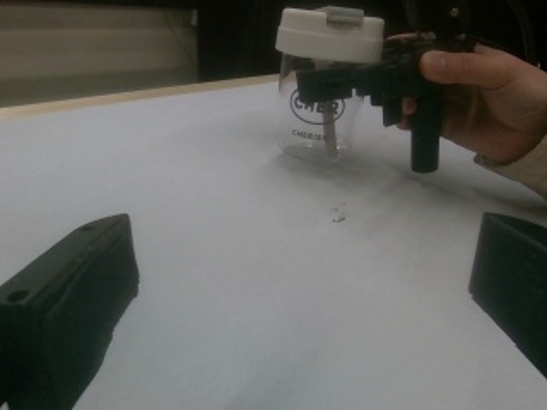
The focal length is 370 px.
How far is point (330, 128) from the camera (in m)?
0.303
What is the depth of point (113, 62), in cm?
156.4
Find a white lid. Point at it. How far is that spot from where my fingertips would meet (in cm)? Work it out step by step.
Where the fingertips would meet: pixel (298, 229), depth ~ 11.4 cm
White lid: pixel (330, 33), depth ~ 26.3 cm
Ahead = object depth - fingertip depth = 26.3 - 11.4 = 14.9 cm
Right of the fingertips ~ 3.6 cm
Down from the fingertips ~ -13.0 cm
Straight-line distance = sqrt(ahead**2 + right**2 + down**2) = sqrt(14.9**2 + 3.6**2 + (-13.0)**2) = 20.1 cm
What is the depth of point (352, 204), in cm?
29.1
